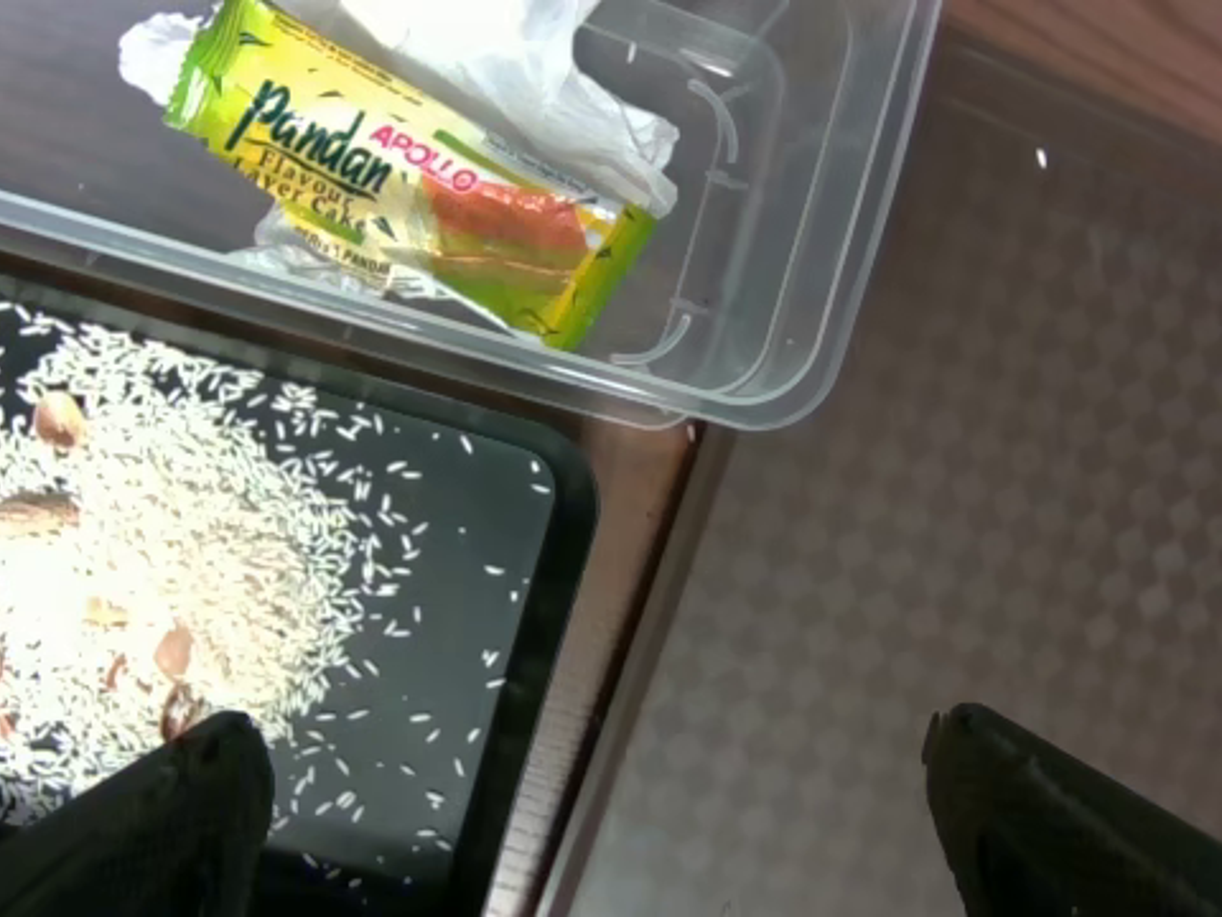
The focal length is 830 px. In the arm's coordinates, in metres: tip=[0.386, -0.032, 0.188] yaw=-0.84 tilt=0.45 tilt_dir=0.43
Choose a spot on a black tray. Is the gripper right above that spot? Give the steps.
Black tray: pixel (510, 523)
Spot straight below the gripper: (509, 542)
Offset right in the picture ≈ 0.000 m
Offset up in the picture ≈ 0.006 m
Picture right, in the arm's axes = (cos(yaw), sin(yaw)) = (cos(-0.84), sin(-0.84)) = (0.667, -0.745)
Picture up, in the arm's axes = (-sin(yaw), cos(yaw)) = (0.745, 0.667)
Move = offset right × picture right + offset up × picture up = 0.000 × (0.667, -0.745) + 0.006 × (0.745, 0.667) = (0.004, 0.004) m
Goal = tip + move = (0.386, -0.032) + (0.004, 0.004) = (0.390, -0.028) m
Distance to move = √(0.004² + 0.004²) = 0.006 m
Lined up (within 0.02 m)? 0.006 < 0.02, so yes
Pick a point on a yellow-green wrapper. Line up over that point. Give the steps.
Yellow-green wrapper: pixel (400, 187)
Spot straight below the gripper: (509, 542)
Offset right in the picture ≈ -0.035 m
Offset up in the picture ≈ 0.111 m
Picture right, in the arm's axes = (cos(yaw), sin(yaw)) = (cos(-0.84), sin(-0.84)) = (0.667, -0.745)
Picture up, in the arm's axes = (-sin(yaw), cos(yaw)) = (0.745, 0.667)
Move = offset right × picture right + offset up × picture up = -0.035 × (0.667, -0.745) + 0.111 × (0.745, 0.667) = (0.059, 0.100) m
Goal = tip + move = (0.386, -0.032) + (0.059, 0.100) = (0.445, 0.068) m
Distance to move = √(0.059² + 0.100²) = 0.116 m
Already lined up (within 0.02 m)? 0.116 ≥ 0.02, so no
